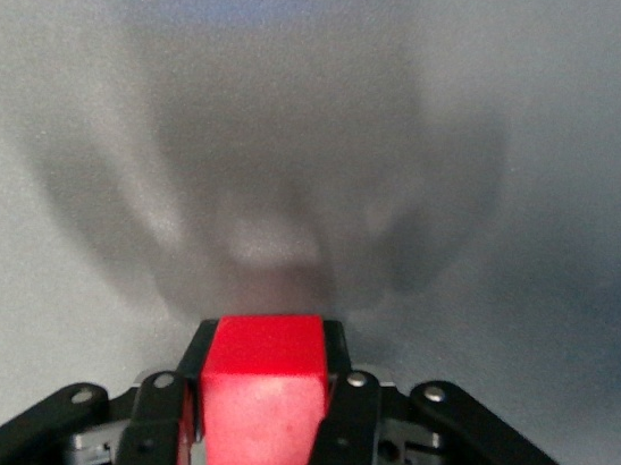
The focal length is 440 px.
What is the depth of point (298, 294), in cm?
15.1
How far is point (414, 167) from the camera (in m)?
0.137
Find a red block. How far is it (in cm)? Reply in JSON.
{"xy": [262, 389], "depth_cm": 11.8}
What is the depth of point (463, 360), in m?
0.165
